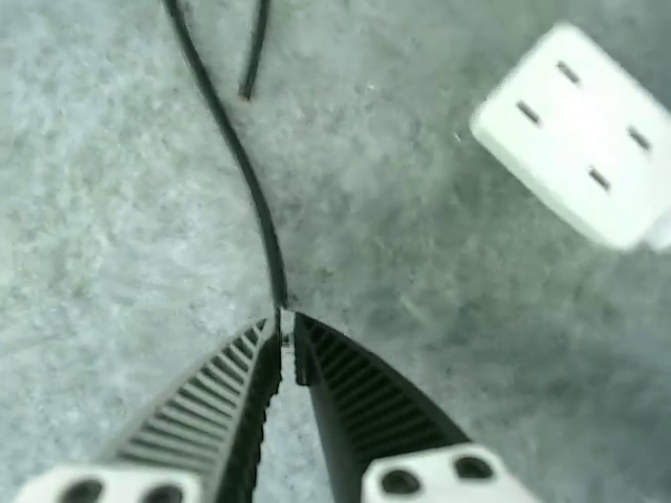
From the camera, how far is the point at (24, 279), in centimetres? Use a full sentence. The depth of the point at (24, 279) is 16.2 centimetres.
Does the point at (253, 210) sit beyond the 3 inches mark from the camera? Yes
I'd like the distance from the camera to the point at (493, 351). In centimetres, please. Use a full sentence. The point at (493, 351) is at a depth of 12.5 centimetres.
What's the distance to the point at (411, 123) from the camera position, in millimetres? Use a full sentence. From the lens, the point at (411, 123) is about 130 millimetres away.
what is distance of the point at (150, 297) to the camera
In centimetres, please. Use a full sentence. In camera coordinates, the point at (150, 297) has a depth of 15.0 centimetres.
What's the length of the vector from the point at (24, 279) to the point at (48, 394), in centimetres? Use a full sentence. The 3D distance between the point at (24, 279) and the point at (48, 394) comes to 3.9 centimetres.
